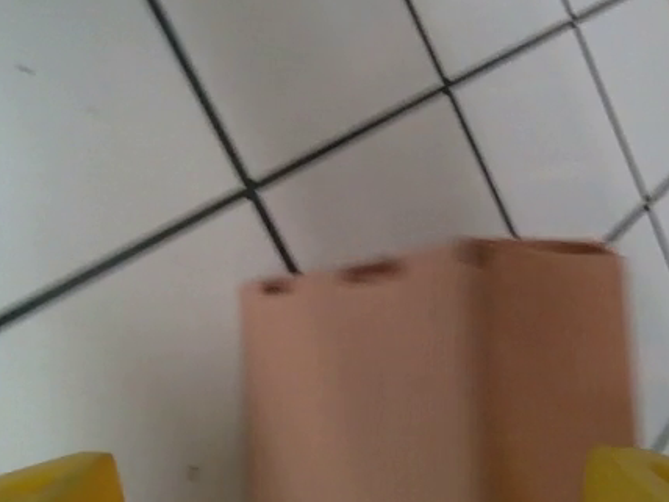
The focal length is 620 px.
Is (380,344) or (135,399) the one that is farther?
(135,399)

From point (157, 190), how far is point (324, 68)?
0.076 meters

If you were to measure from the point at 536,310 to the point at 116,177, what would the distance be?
11.9cm

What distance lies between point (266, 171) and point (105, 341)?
0.072 metres

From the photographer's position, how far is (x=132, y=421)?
16.7cm

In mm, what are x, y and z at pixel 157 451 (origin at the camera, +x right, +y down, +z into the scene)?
(-49, 55, 170)

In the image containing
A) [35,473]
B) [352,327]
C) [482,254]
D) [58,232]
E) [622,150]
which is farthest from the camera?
[622,150]

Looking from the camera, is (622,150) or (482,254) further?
(622,150)

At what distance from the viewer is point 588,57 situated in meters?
0.303

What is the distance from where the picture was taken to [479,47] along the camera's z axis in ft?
0.855

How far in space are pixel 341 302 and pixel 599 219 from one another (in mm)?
200

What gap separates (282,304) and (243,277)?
0.099 feet

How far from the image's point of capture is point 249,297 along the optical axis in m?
0.185

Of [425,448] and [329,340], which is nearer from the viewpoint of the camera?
[425,448]

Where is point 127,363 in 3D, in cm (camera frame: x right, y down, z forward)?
(-5.7, 3.1, 16.8)

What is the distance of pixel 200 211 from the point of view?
0.185 meters

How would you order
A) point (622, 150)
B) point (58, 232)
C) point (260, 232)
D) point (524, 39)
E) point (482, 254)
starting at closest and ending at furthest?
point (482, 254), point (58, 232), point (260, 232), point (524, 39), point (622, 150)

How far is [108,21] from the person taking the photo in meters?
0.177

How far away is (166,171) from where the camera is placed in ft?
0.593

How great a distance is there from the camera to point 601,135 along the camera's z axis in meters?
0.301

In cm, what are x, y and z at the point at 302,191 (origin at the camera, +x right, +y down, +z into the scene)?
(-1.1, -2.0, 20.5)

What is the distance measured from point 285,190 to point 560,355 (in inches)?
4.42

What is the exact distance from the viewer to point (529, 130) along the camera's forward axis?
272 millimetres
